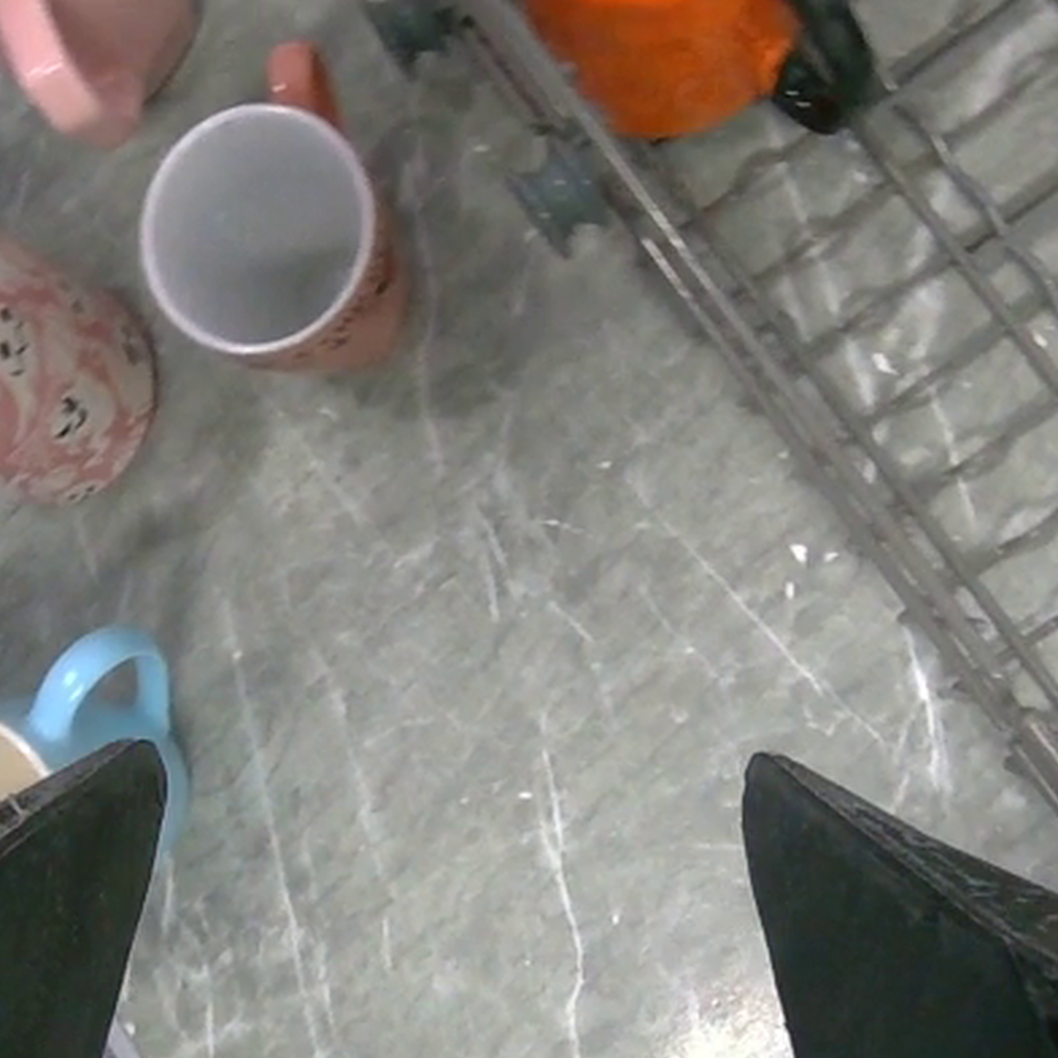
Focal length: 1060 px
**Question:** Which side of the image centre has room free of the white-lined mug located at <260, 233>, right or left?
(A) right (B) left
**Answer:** (A) right

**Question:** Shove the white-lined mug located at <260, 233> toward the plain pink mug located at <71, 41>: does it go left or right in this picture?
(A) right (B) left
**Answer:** (B) left

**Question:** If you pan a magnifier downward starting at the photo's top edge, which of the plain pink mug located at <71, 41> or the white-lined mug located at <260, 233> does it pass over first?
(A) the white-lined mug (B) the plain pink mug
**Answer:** (B) the plain pink mug

